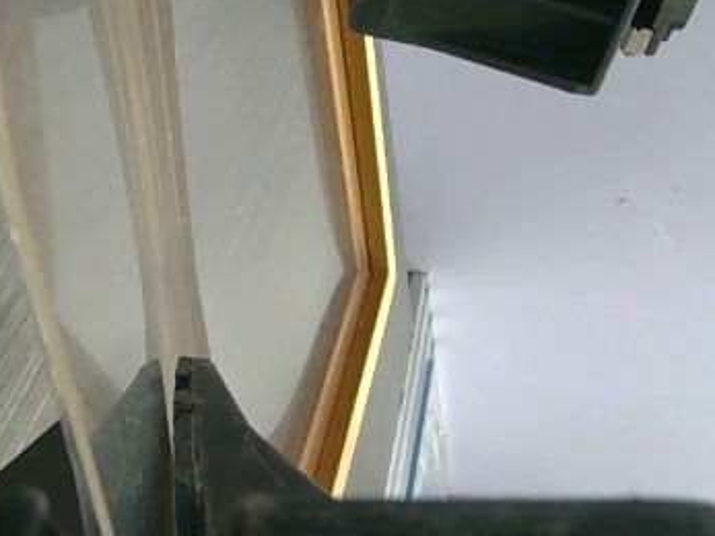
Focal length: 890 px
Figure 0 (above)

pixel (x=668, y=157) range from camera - 58.3 cm
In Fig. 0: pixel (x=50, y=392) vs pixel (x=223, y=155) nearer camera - Pixel (x=50, y=392)
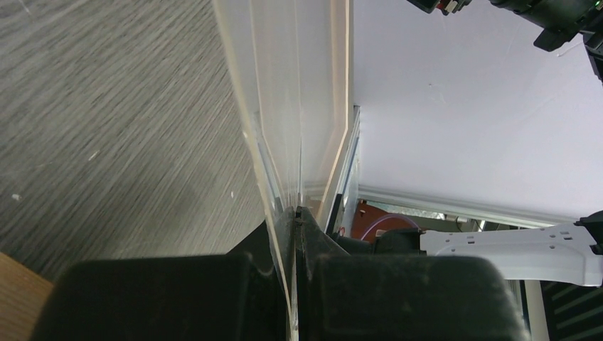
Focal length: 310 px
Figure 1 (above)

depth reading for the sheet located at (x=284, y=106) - 22.6 cm
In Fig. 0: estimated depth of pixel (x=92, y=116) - 17.5 cm
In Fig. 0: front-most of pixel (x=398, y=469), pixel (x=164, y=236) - Pixel (x=164, y=236)
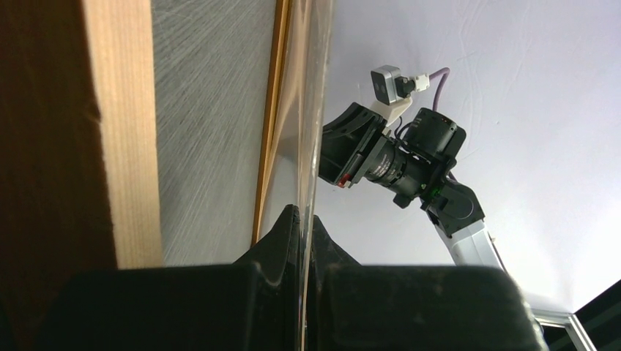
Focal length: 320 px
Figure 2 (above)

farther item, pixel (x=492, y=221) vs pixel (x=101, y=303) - Pixel (x=492, y=221)
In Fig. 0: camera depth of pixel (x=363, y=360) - 38.8 cm
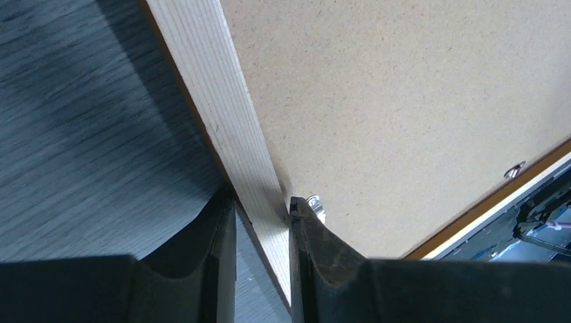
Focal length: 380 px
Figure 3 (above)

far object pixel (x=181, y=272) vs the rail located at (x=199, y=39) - The rail located at (x=199, y=39)
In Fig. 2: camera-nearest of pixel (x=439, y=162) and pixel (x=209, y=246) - Pixel (x=209, y=246)
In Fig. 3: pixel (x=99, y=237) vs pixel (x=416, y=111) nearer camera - Pixel (x=99, y=237)
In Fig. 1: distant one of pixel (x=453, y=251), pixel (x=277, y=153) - Pixel (x=453, y=251)
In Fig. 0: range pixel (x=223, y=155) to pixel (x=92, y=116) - 7.8 cm
